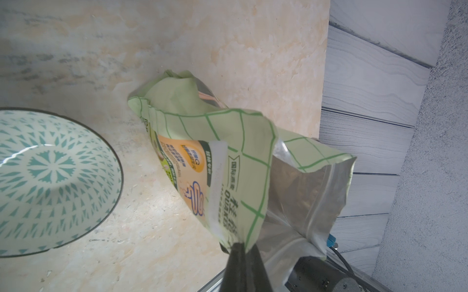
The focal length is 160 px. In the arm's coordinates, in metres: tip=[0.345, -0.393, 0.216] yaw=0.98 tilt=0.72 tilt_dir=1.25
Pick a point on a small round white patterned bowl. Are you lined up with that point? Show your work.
Small round white patterned bowl: at (62, 175)
Where the gripper would land if lowered vertically: (217, 224)
Gap right in the image ≈ -0.089 m
Gap up in the image ≈ 0.007 m
Image right, in the arm's axes = (cos(yaw), sin(yaw)) = (cos(0.98), sin(0.98)) = (0.557, 0.830)
Image up, in the arm's axes = (-sin(yaw), cos(yaw)) = (-0.830, 0.557)
Move = gap right × image right + gap up × image up = -0.089 × (0.557, 0.830) + 0.007 × (-0.830, 0.557) = (-0.055, -0.070) m
Target = tip + move = (0.345, -0.393) + (-0.055, -0.070) = (0.290, -0.463) m
Distance to move = √((-0.055)² + (-0.070)²) = 0.089 m
Lined up (within 0.02 m)? 0.089 ≥ 0.02, so no
